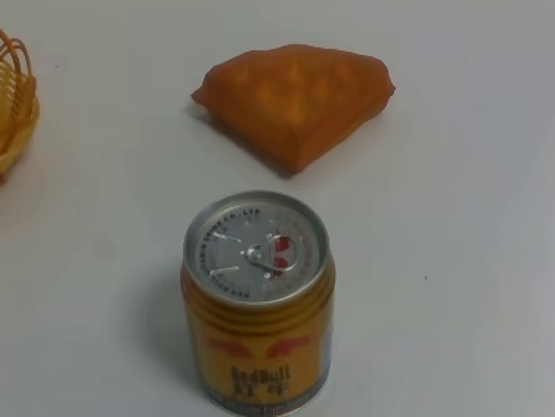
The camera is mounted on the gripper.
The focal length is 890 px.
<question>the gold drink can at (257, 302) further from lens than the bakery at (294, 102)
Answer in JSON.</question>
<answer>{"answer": false}</answer>
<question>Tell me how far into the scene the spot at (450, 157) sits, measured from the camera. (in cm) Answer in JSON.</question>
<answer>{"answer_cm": 51.3}</answer>
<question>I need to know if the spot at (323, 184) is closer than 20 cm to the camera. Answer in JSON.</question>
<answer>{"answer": false}</answer>
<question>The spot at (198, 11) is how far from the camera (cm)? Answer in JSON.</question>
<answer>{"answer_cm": 60.4}</answer>
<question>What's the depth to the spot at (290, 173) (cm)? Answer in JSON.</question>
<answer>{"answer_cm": 50.5}</answer>
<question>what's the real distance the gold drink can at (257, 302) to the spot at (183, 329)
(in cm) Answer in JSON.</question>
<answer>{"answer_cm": 10.1}</answer>
